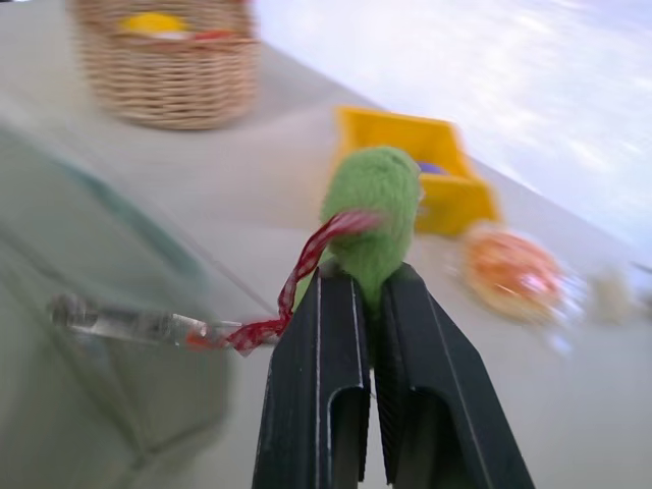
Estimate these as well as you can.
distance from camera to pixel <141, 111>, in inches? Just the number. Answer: 16.4
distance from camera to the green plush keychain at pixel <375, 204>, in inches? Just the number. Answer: 3.4
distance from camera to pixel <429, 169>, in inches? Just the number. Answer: 17.8
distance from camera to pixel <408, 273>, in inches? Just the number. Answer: 3.1
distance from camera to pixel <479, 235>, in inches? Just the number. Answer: 15.6
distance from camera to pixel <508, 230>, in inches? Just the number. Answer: 17.3
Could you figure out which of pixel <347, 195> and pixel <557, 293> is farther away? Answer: pixel <557, 293>
